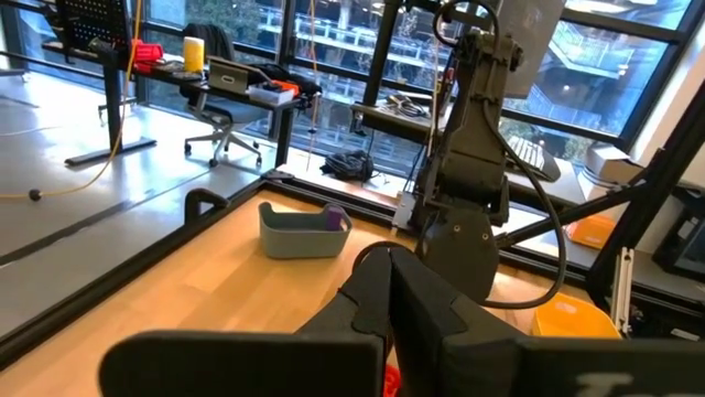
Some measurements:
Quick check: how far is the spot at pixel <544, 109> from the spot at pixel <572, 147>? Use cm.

42.6 centimeters

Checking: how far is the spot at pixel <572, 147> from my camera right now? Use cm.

318.2 centimeters

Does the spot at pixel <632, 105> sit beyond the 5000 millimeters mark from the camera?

nope

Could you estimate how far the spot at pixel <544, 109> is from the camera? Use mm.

3140 millimeters

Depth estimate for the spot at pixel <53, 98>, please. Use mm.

3487 millimeters

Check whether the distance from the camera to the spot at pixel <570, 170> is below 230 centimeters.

yep

